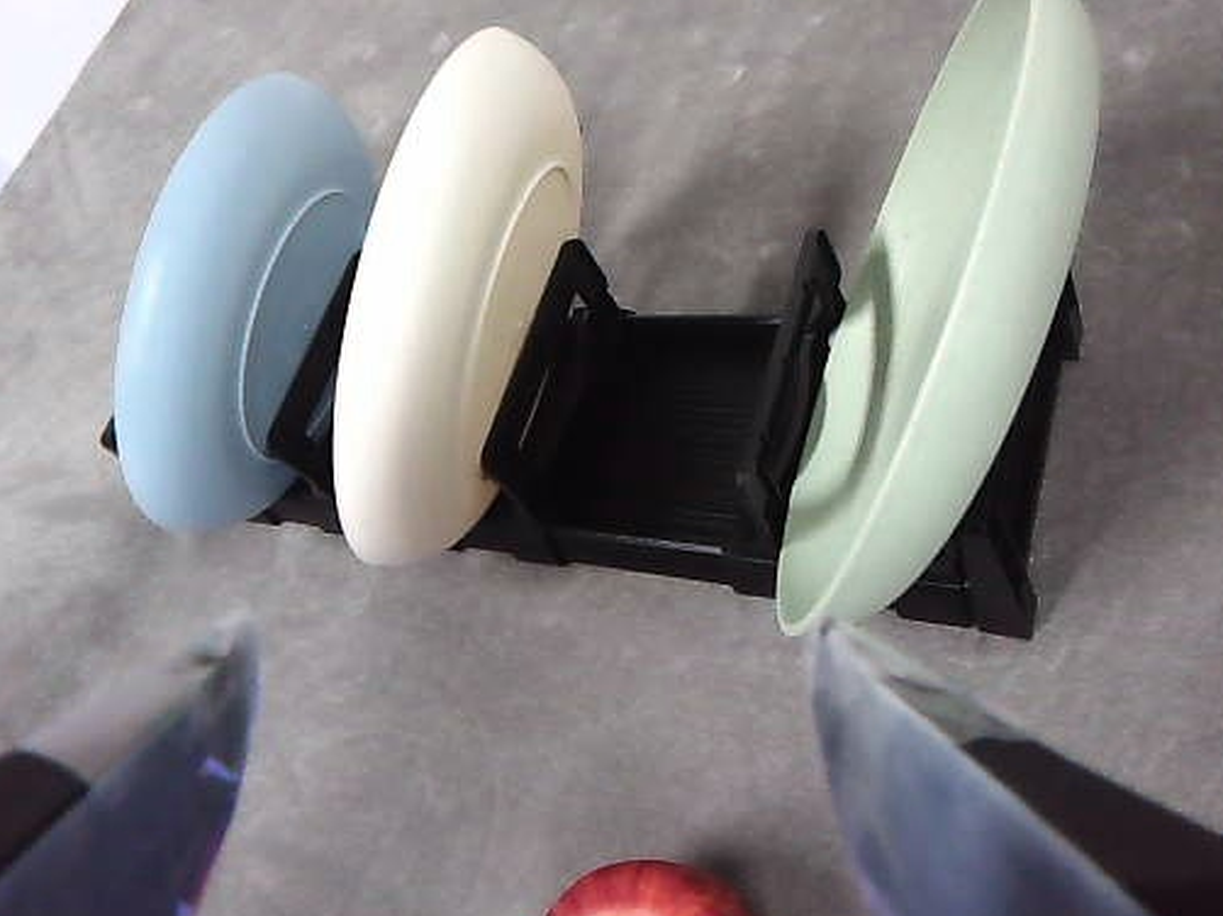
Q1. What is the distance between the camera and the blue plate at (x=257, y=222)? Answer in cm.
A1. 40.4 cm, roughly.

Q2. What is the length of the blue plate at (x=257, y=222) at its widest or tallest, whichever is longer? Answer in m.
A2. I'd guess 0.181 m.

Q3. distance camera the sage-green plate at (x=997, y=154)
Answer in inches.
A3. About 9.1 in from the camera.

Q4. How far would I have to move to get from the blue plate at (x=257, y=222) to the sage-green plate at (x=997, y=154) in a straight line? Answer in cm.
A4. They're about 26.5 cm apart.

